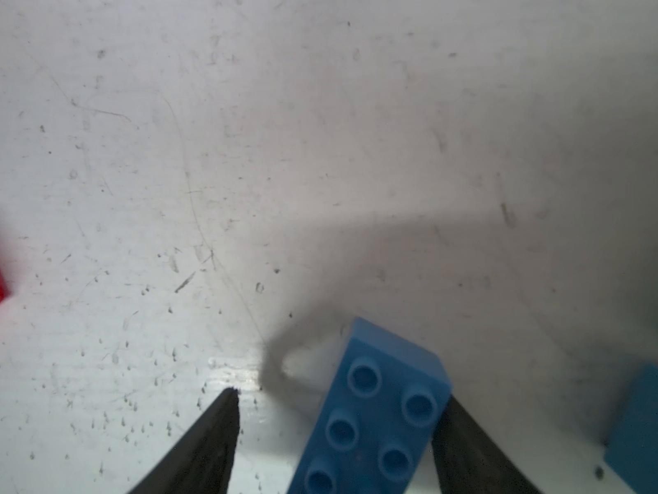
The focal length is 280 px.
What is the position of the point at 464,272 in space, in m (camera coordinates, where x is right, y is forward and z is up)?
(0.046, 0.093, -0.008)

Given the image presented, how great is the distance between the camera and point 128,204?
11.4cm

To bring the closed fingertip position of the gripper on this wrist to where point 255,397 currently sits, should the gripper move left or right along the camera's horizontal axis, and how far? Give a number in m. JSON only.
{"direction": "left", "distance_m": 0.030}

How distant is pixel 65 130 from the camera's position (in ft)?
0.388

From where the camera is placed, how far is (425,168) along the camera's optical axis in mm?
94

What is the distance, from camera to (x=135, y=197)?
114 millimetres

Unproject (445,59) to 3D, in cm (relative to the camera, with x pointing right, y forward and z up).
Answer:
(3.9, 9.1, 5.9)

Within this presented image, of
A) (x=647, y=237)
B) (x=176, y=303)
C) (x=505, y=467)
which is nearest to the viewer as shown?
(x=505, y=467)

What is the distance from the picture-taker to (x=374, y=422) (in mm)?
80

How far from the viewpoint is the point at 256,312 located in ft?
0.352

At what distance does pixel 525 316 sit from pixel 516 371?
1.7 cm

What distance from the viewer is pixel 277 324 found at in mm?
106

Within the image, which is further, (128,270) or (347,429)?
(128,270)

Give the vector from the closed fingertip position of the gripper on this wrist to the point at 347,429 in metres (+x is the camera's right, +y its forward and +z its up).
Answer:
(0.005, -0.014, -0.001)

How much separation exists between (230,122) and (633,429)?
6.27 inches

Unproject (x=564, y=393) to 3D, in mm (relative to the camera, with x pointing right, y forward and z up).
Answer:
(77, 89, -45)

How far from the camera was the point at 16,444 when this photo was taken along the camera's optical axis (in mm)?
131

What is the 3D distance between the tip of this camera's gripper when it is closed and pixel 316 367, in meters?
0.013

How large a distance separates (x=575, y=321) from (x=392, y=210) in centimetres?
6.7

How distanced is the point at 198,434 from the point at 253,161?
0.268 ft

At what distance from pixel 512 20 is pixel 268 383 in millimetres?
146

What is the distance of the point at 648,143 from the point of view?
0.082 m

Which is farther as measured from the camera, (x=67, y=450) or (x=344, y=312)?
(x=67, y=450)

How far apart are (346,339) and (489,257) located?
0.056 m

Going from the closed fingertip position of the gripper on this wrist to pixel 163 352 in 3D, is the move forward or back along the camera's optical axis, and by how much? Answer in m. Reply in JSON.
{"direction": "forward", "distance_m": 0.020}

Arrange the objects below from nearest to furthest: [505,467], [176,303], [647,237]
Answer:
[505,467] < [647,237] < [176,303]
